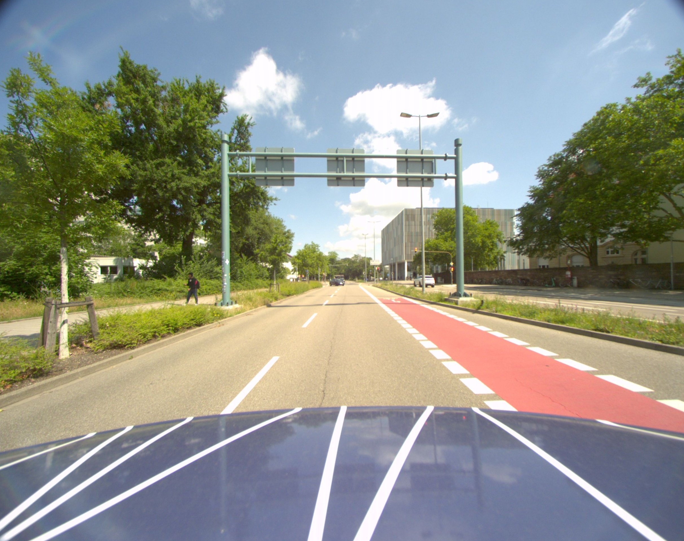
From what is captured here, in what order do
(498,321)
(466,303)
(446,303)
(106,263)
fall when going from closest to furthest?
(498,321) < (466,303) < (446,303) < (106,263)

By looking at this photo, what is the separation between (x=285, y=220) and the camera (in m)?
55.4

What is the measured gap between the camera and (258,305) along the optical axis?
13.1 m

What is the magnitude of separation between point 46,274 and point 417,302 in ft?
57.4

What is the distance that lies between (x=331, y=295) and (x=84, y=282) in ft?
49.8

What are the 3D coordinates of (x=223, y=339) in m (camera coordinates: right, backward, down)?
(-3.38, -7.27, 1.97)

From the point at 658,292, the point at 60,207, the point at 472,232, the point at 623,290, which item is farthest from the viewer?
the point at 472,232

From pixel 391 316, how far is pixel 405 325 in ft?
6.58

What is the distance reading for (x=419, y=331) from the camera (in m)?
7.38

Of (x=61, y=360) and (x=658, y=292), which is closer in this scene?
(x=61, y=360)

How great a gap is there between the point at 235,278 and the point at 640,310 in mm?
28565

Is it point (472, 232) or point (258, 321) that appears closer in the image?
point (258, 321)

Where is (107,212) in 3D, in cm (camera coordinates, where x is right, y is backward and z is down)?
(-492, -545, -121)

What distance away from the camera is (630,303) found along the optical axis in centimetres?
1530

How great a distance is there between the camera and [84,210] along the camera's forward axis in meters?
5.18

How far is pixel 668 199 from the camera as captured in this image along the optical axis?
21.7 metres

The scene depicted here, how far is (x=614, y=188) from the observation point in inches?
804

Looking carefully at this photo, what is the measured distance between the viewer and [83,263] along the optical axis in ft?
42.6

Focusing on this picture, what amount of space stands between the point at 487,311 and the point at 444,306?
7.27ft

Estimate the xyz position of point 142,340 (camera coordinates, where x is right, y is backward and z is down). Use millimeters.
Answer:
(-4566, -5835, 1593)

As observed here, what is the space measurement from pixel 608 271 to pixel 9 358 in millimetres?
37272

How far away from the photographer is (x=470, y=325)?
7759 mm

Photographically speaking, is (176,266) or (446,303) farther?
(176,266)
